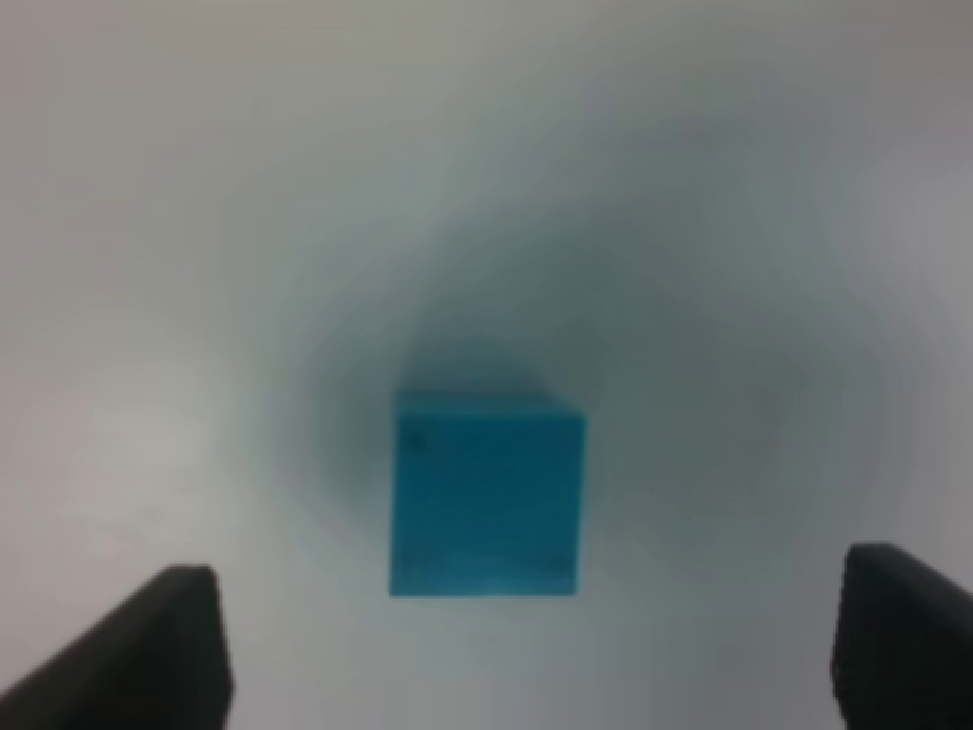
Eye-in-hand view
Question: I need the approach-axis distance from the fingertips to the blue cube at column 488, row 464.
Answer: roughly 2.6 in

